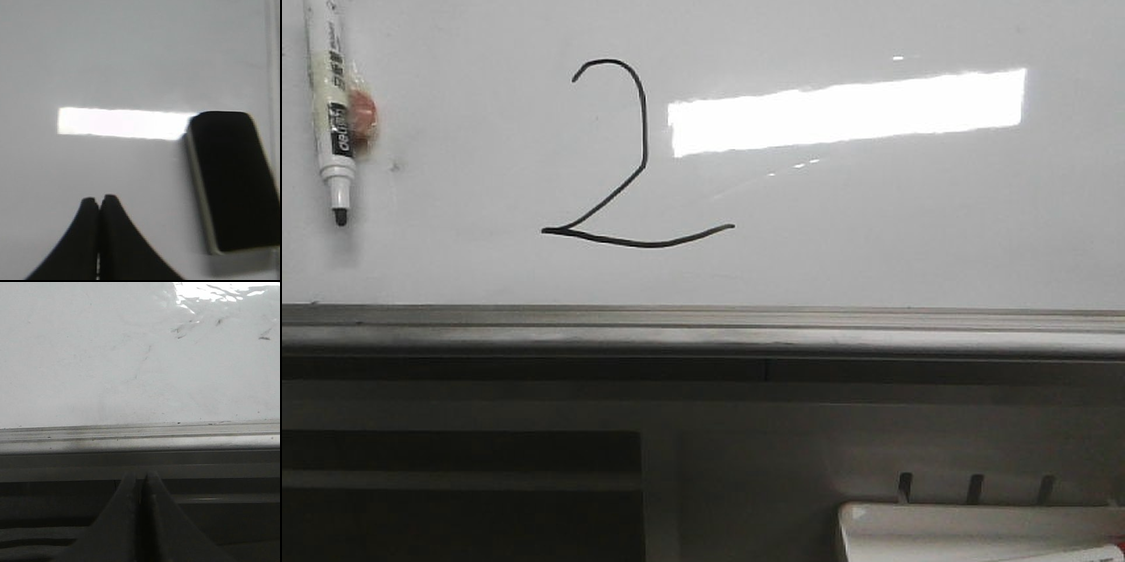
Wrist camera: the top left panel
**Question:** What's the real length of the eraser at (x=236, y=182), longest dimension?
(A) 5.5 centimeters
(B) 11.0 centimeters
(C) 43.2 centimeters
(D) 21.8 centimeters
**Answer:** B

**Question:** Compared to 7.6 centimeters, is the eraser at (x=236, y=182) wider?
(A) Yes
(B) No
**Answer:** B

